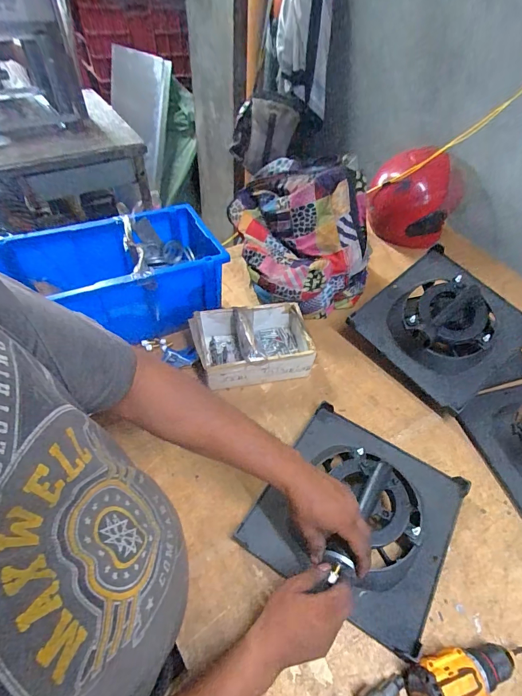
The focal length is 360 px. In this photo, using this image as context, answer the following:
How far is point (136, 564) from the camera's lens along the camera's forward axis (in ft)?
0.941

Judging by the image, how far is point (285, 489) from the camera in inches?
16.57

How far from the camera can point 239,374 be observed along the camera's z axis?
2.260 feet

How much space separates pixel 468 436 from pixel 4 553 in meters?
0.727

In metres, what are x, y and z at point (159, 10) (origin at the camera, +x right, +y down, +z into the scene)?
(-0.453, -1.508, 1.890)

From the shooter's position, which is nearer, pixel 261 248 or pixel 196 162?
pixel 261 248

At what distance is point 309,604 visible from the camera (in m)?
0.373

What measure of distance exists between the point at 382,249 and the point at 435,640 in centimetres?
95.7

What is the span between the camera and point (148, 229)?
790 mm

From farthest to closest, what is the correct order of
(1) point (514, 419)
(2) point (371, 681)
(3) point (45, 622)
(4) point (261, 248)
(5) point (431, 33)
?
(5) point (431, 33) > (4) point (261, 248) > (1) point (514, 419) > (2) point (371, 681) > (3) point (45, 622)

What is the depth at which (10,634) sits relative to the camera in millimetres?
174

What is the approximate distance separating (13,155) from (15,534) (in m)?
1.635

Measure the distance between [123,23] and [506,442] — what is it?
248.8 centimetres

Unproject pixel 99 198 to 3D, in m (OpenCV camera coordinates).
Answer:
(-0.667, -0.605, 1.637)

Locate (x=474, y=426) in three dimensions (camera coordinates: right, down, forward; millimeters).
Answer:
(422, 158, 665)

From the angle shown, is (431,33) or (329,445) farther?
(431,33)

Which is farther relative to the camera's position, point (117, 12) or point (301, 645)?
point (117, 12)

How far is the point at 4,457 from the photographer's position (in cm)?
20.6

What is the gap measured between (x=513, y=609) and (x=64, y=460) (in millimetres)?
650

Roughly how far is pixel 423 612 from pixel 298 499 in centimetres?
27.0

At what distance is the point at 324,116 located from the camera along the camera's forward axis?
138.3cm

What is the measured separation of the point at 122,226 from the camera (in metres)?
0.752

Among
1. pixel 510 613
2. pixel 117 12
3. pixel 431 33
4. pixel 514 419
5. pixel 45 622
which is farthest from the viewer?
pixel 117 12
